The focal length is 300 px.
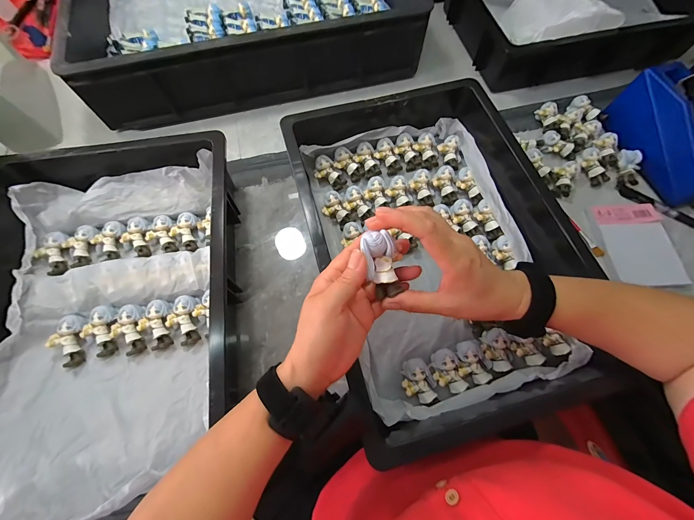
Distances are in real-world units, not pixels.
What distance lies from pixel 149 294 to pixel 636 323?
530 mm

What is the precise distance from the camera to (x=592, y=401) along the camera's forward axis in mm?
555

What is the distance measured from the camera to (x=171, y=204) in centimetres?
43.8

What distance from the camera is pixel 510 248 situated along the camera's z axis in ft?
1.336

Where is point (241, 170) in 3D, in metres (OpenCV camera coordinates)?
(-0.180, -0.154, 0.506)

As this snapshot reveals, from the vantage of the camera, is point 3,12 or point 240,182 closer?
point 240,182

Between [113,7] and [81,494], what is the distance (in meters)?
0.851

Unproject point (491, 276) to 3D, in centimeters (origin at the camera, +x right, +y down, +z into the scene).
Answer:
(12.5, 1.5, 25.5)

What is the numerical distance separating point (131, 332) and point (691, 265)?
2.456 feet

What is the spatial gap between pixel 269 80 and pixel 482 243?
0.454 metres

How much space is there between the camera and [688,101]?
0.396 metres

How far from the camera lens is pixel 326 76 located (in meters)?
0.542

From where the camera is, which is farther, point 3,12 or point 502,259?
point 3,12

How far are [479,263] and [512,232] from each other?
214 millimetres

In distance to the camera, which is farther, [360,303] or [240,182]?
[240,182]

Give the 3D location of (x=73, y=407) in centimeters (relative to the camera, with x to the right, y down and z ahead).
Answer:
(-32.9, 17.8, 35.5)

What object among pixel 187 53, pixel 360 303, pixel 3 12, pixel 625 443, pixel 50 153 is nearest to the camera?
pixel 360 303

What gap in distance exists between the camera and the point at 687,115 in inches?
15.64

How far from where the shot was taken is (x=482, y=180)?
0.454 m

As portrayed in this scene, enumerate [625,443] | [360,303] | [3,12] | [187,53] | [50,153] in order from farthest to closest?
[3,12], [625,443], [187,53], [50,153], [360,303]

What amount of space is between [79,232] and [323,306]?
0.416 meters

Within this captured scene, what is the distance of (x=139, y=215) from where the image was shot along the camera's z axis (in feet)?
1.437

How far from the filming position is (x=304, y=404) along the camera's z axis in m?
0.232
